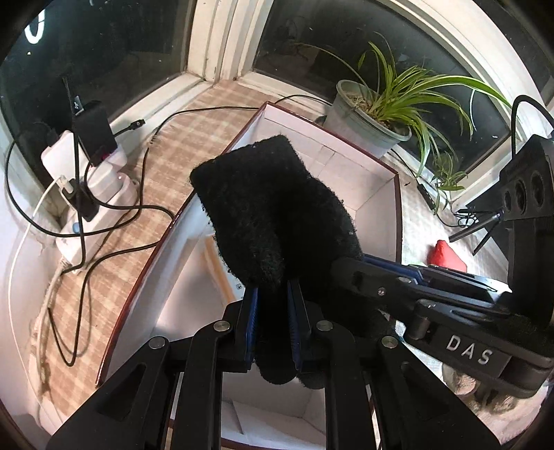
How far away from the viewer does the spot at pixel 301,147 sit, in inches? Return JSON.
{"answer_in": 10.0}
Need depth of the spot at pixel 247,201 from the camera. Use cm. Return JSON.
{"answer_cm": 12.5}
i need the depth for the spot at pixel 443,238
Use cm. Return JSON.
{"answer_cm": 38.3}
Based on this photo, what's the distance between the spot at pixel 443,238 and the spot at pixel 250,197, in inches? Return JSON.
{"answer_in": 19.3}
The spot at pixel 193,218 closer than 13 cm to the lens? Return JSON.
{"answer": false}
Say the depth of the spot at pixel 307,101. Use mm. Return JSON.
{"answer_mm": 413}
